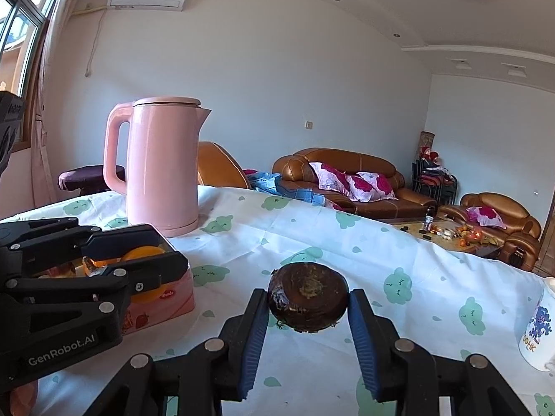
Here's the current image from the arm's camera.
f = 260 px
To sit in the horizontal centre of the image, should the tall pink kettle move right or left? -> right
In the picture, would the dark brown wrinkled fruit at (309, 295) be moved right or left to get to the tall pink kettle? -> left
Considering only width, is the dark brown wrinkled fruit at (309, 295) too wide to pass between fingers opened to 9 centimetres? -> No
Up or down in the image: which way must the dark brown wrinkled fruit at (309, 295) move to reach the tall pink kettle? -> up
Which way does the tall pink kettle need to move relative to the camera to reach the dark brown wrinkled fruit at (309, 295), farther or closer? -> closer
